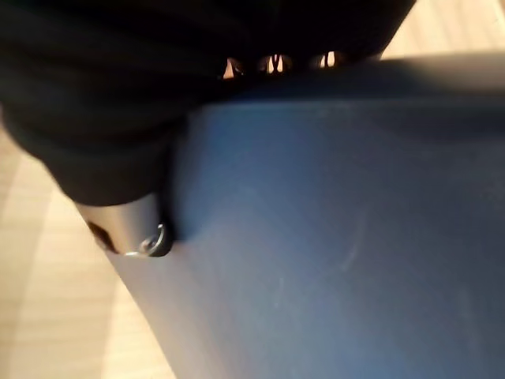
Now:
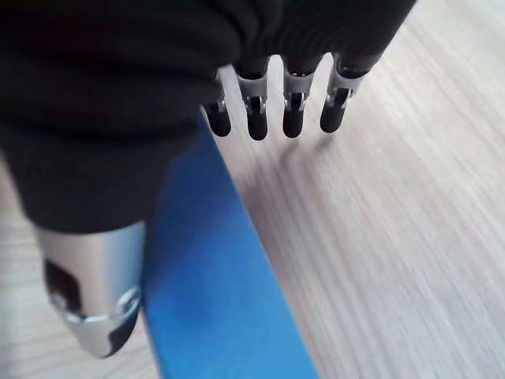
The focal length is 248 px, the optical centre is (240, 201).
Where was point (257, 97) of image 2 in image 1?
moved
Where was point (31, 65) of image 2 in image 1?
on the gripper
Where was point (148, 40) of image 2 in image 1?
on the gripper
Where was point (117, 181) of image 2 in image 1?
on the gripper
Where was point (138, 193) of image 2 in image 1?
on the gripper
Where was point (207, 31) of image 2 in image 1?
on the gripper
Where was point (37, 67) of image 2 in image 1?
on the gripper
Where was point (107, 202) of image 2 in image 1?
on the gripper
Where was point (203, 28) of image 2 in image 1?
on the gripper
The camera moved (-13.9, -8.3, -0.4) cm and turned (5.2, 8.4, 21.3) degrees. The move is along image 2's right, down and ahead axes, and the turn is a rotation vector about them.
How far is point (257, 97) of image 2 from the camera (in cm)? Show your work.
Same point in image 1: it moved, so can't triangulate
Depth by eye ≈ 14.5 cm
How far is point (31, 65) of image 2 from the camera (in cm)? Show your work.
Same point in image 1: it moves with the camera, so can't triangulate
Depth by eye ≈ 4.1 cm
